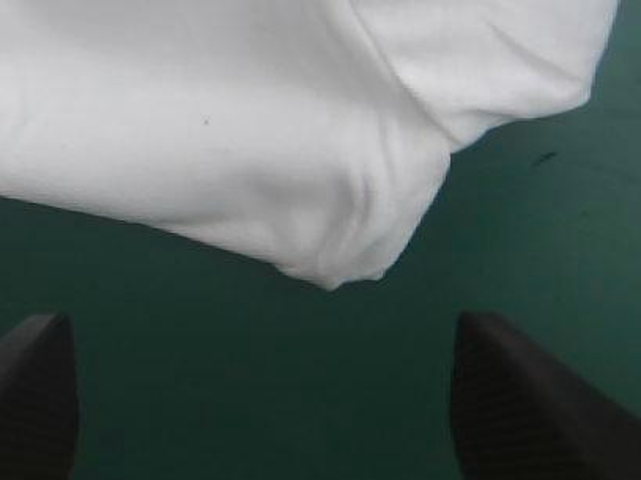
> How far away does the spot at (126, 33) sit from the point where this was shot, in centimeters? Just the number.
19.4
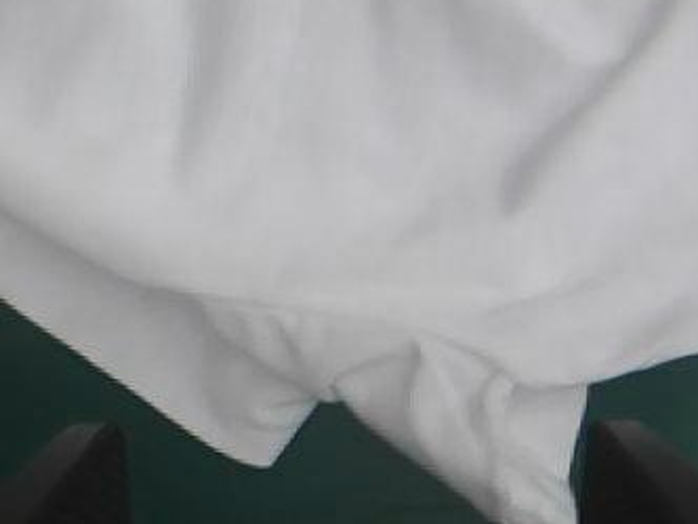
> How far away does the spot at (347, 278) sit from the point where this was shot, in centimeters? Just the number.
28.4
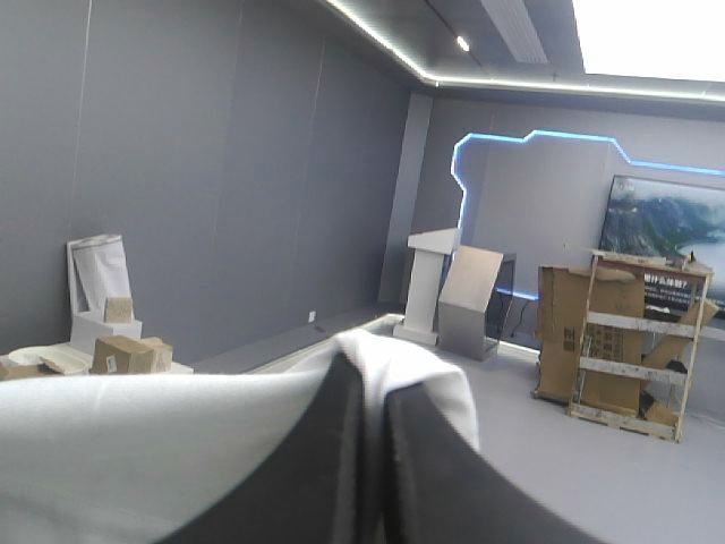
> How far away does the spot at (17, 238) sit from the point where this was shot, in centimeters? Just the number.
248.4
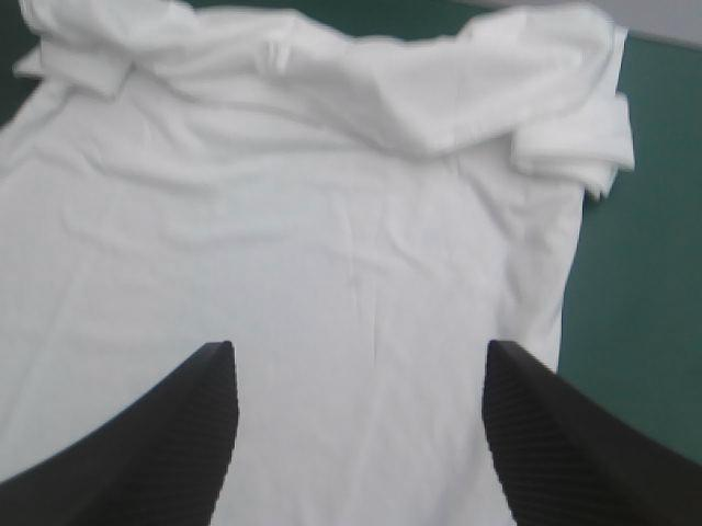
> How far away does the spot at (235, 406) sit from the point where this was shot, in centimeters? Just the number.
12.1
